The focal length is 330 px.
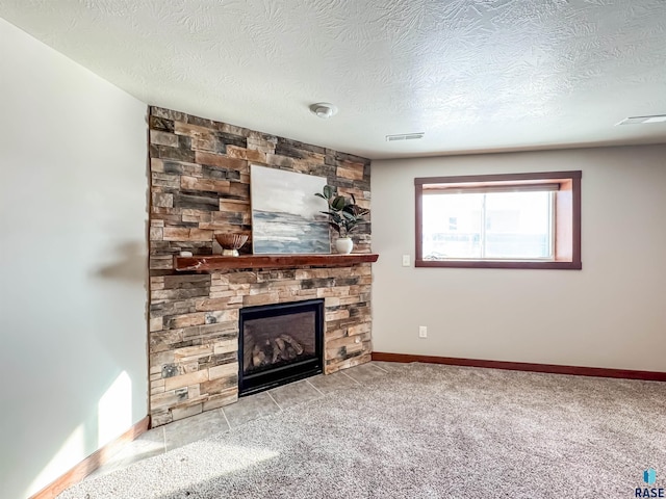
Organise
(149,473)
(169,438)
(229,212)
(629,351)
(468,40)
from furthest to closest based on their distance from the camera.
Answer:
(629,351), (229,212), (169,438), (149,473), (468,40)

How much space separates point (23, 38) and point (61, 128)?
1.33 feet

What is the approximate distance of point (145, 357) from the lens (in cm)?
233

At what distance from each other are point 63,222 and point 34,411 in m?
0.96

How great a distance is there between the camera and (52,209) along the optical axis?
172cm

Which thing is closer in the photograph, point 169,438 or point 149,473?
point 149,473

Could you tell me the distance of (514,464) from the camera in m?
1.95

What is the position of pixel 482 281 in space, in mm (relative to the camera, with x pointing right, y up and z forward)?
(1610, -342, 3557)

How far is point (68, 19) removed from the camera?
4.76 ft

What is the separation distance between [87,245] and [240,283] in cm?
113

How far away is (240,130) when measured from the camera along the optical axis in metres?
2.80

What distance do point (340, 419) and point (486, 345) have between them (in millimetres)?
1955

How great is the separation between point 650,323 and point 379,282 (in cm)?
266

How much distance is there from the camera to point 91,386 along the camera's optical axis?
196 cm

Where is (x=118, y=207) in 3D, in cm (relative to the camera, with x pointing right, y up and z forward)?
(-139, 27, 214)

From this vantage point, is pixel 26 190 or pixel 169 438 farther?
pixel 169 438

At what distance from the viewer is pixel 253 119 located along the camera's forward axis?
8.54 ft

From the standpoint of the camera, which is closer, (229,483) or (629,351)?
(229,483)

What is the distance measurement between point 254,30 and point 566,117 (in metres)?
2.38

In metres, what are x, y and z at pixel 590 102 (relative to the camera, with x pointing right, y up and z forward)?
(1.76, 1.01, 2.25)

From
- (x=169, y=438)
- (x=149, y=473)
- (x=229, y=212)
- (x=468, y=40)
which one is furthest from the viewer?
(x=229, y=212)

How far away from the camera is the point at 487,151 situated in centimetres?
344

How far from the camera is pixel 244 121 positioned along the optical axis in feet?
8.70
